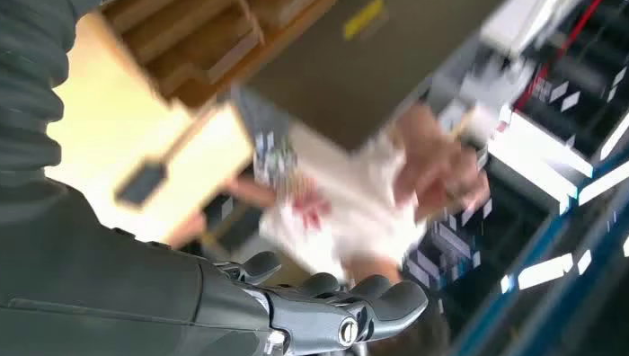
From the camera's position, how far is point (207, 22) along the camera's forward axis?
0.319 meters

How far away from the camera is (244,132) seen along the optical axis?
27.43 inches

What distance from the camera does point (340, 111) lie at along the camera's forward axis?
0.401 meters

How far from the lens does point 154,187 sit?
0.610m

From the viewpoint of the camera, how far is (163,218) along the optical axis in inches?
27.20

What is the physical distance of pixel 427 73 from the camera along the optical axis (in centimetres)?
39.3

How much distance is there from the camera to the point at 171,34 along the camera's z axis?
1.017 feet

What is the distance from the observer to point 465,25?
0.409 m

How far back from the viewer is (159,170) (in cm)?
58.9
